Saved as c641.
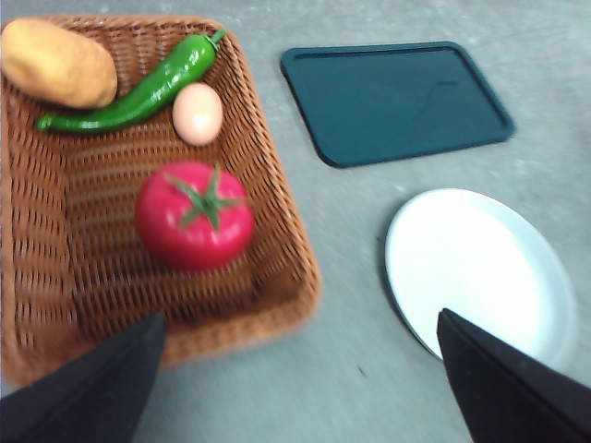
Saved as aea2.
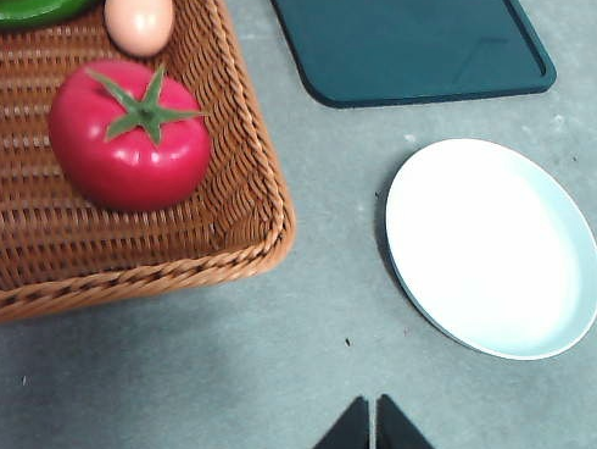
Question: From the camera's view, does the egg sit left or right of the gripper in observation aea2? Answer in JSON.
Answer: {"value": "left"}

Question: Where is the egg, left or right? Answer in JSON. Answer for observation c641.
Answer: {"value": "left"}

